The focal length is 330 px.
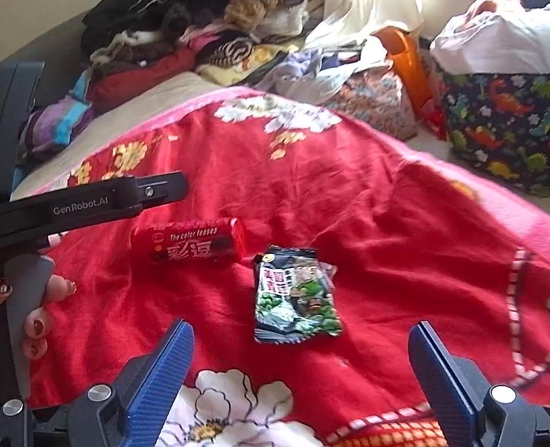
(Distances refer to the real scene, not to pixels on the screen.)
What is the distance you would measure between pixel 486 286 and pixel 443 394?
130 millimetres

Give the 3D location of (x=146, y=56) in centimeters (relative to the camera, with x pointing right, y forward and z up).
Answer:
(-62.1, 135.9, 79.3)

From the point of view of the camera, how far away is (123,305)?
0.751 ft

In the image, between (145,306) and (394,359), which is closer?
(394,359)

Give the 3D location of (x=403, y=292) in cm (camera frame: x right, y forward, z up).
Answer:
(8.1, 19.6, -4.3)

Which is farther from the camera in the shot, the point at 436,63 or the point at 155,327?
the point at 436,63

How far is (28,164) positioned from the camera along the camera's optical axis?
96.1cm

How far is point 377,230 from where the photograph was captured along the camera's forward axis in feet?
0.76

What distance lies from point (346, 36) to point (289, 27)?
0.955ft

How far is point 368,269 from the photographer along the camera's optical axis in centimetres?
21.3

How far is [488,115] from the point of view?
840 millimetres

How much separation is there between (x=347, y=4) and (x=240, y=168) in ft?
4.66

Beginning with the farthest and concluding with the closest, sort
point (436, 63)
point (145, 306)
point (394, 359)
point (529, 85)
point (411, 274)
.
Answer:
1. point (436, 63)
2. point (529, 85)
3. point (145, 306)
4. point (411, 274)
5. point (394, 359)

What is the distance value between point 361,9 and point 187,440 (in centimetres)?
167.0

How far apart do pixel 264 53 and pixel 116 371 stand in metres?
1.59

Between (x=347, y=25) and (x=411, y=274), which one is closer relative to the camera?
(x=411, y=274)

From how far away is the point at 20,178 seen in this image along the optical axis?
0.95m

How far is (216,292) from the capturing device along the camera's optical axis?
231mm

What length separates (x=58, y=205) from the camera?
139 millimetres

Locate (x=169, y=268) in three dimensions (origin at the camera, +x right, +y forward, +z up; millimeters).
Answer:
(-86, 259, -35)

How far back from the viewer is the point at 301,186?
0.29 metres

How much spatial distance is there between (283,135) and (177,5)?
1.41 m

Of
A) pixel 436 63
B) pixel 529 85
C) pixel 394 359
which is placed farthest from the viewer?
pixel 436 63
